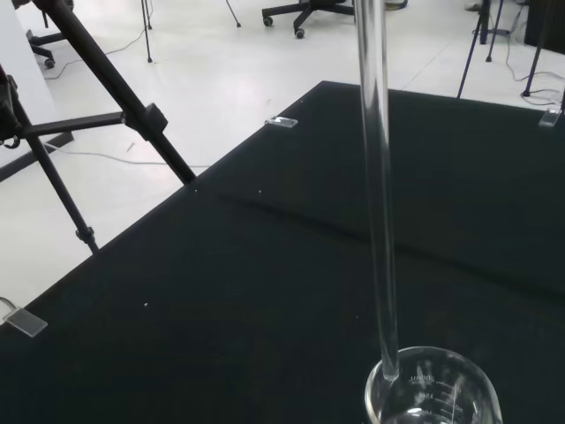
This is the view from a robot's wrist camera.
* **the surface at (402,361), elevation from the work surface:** 0.089 metres
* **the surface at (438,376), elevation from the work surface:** 0.077 metres
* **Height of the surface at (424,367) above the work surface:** 0.082 metres
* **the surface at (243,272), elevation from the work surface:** 0.000 metres
